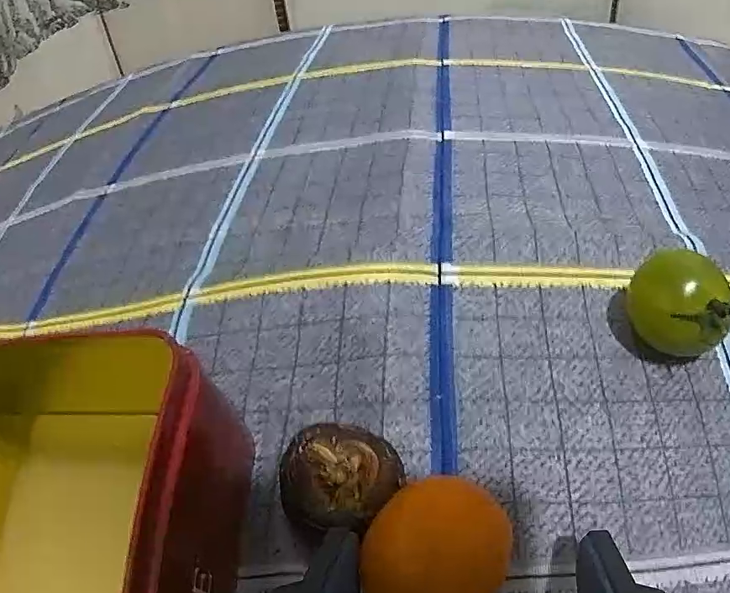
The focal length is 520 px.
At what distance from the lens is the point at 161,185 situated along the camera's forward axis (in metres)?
0.284

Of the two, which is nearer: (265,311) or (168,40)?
(265,311)

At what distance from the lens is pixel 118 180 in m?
0.305

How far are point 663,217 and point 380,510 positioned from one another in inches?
6.98

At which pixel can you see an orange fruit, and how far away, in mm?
(436,556), 99 mm

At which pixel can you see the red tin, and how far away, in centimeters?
(188, 510), 11.1 centimeters

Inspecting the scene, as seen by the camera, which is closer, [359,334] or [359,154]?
[359,334]

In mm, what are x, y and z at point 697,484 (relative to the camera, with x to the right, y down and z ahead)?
(98, 53, 122)

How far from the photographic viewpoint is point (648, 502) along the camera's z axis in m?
0.122

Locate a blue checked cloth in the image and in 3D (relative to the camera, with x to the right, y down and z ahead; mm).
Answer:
[549, 199], at (80, -46, 218)

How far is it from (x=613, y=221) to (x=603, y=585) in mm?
168

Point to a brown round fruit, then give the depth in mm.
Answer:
(341, 476), 125 mm

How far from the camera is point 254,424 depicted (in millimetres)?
164

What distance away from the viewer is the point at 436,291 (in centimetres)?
18.9

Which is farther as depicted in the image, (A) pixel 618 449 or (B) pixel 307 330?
(B) pixel 307 330

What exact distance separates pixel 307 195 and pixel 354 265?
60 millimetres

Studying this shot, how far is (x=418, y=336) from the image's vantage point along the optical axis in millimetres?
176

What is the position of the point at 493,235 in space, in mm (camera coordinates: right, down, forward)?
(51, -26, 205)

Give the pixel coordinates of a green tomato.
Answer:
(680, 301)

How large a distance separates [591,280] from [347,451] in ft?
0.373

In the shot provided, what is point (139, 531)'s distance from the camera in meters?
0.094

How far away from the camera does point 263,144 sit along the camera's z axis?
0.954ft
